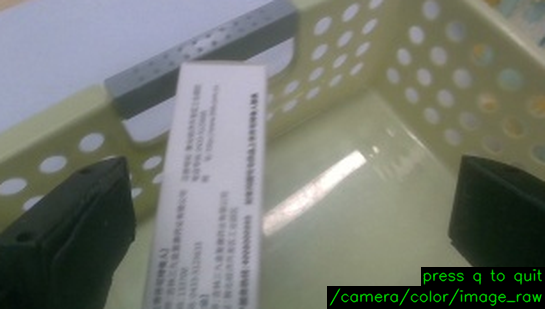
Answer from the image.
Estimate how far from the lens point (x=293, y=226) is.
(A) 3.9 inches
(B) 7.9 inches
(B) 7.9 inches
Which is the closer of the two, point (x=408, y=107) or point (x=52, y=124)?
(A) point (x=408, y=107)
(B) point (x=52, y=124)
(B) point (x=52, y=124)
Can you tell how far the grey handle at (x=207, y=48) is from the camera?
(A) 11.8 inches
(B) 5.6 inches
(B) 5.6 inches
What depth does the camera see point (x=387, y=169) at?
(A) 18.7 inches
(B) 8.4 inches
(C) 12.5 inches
(B) 8.4 inches
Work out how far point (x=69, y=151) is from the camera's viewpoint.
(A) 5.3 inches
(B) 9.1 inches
(A) 5.3 inches
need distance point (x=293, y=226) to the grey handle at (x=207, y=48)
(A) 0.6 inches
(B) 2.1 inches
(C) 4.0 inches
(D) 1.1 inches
(C) 4.0 inches
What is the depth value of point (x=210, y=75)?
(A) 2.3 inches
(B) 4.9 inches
(B) 4.9 inches
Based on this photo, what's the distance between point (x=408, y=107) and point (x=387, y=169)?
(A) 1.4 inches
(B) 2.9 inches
(A) 1.4 inches
